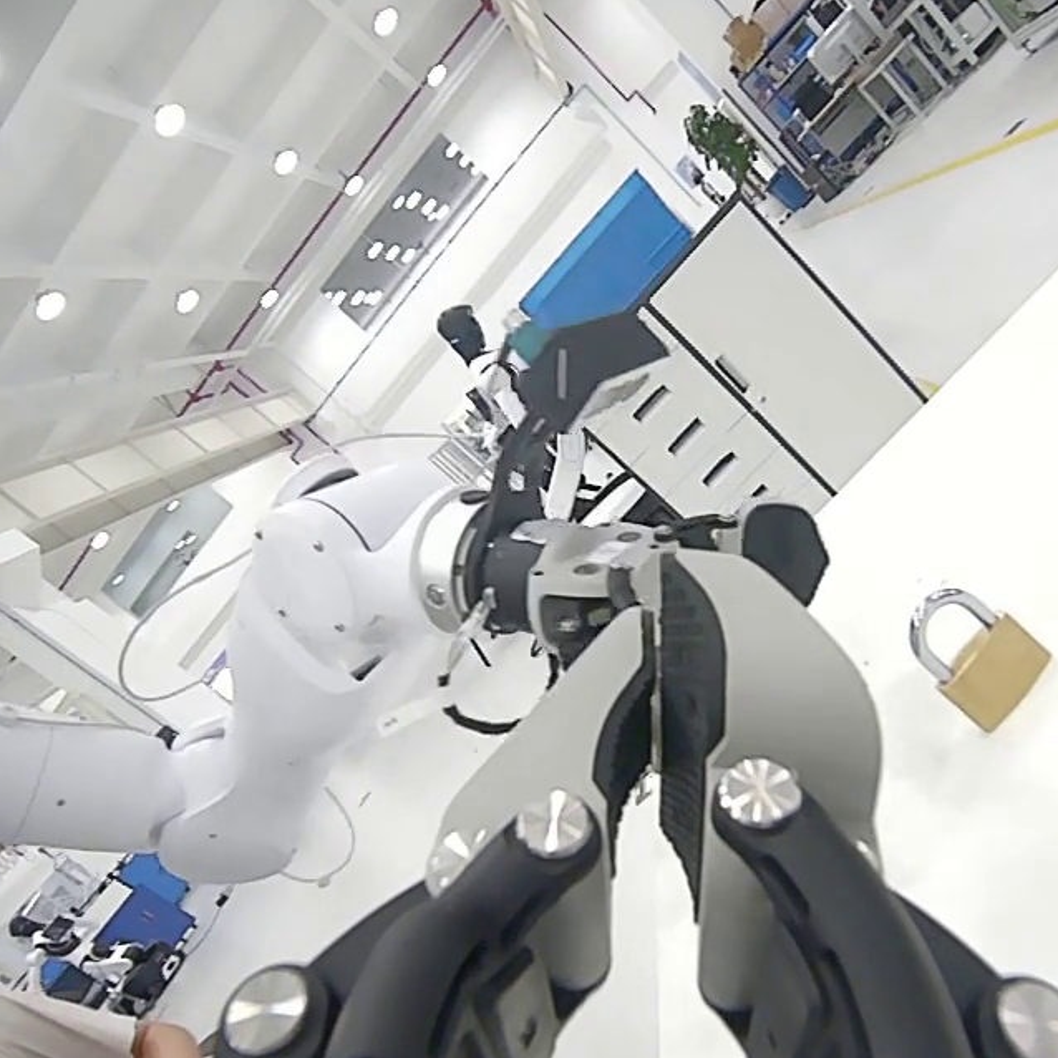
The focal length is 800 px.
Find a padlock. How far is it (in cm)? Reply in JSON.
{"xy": [992, 669], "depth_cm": 33.6}
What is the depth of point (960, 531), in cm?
47.0
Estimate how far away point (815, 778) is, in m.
0.096
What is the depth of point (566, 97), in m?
5.432
